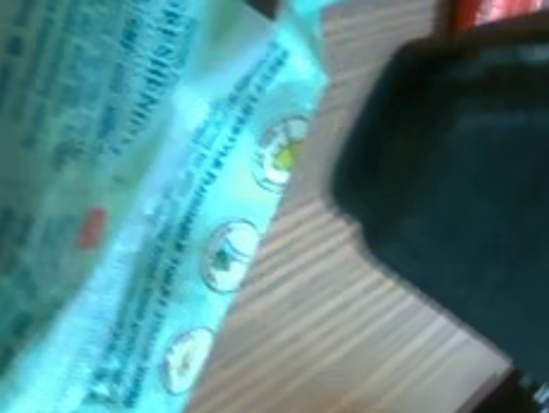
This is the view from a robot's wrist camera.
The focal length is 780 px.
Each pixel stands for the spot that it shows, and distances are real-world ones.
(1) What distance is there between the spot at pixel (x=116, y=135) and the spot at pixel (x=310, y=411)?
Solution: About 191 mm, straight-line.
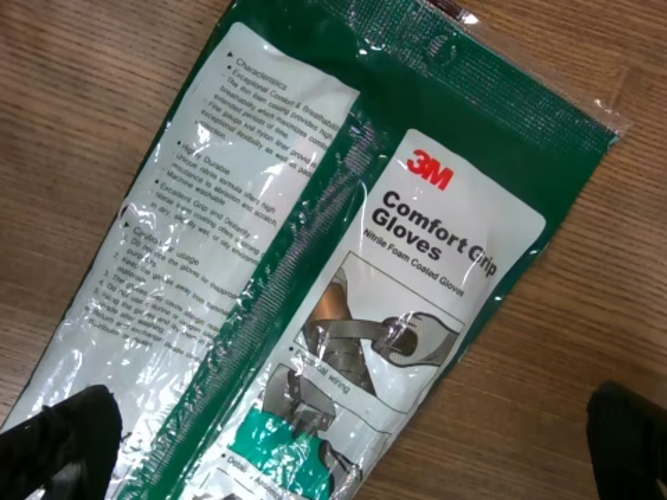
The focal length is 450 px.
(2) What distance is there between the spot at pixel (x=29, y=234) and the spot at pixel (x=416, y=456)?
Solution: About 174 mm, straight-line.
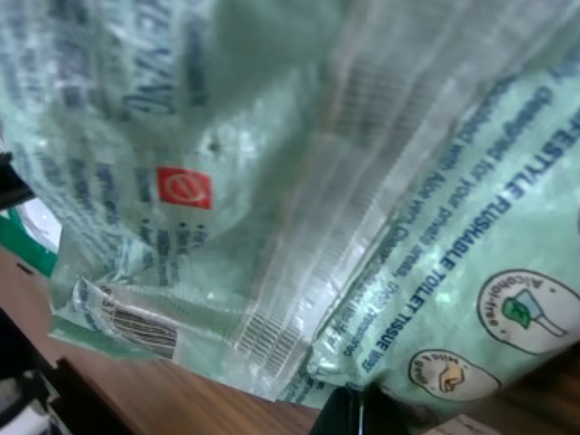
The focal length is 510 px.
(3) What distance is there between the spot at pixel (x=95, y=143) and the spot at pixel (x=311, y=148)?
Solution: About 33 mm, straight-line.
